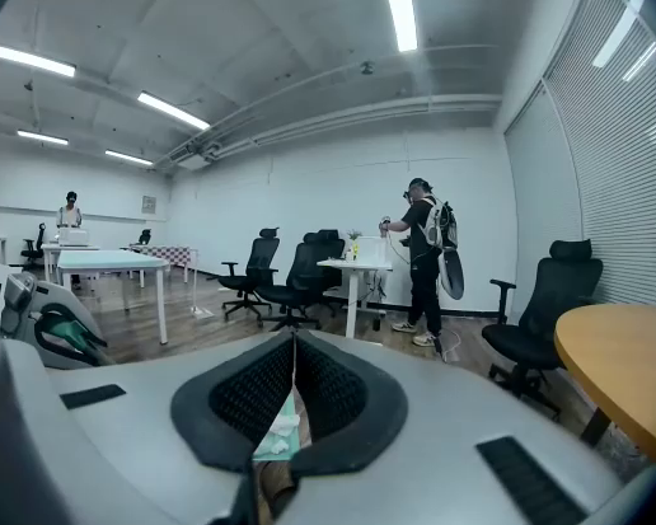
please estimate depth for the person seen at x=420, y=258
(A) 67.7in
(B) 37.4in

(A)

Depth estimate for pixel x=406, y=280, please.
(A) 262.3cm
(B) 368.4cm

(A)

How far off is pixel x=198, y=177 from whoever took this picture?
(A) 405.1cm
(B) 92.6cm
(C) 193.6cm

(A)

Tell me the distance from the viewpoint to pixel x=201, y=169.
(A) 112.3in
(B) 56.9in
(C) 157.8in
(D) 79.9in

(C)

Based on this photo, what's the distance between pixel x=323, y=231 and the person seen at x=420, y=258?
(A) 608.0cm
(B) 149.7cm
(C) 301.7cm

(B)

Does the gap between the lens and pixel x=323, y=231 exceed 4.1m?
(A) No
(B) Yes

(A)

